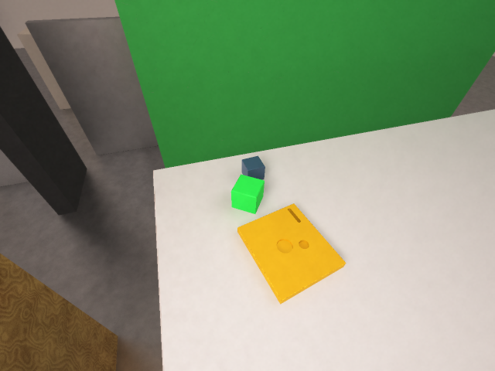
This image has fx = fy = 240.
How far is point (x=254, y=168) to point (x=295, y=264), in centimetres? 17
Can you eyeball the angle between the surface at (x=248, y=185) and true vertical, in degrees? 90
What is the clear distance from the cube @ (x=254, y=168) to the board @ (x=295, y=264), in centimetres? 8
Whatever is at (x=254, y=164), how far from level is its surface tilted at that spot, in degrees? 1
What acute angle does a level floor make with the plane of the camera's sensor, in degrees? 45
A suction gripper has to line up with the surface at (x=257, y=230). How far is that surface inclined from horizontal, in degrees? 0
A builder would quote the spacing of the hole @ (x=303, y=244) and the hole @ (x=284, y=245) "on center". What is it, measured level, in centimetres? 3
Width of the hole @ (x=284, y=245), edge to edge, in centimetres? 2
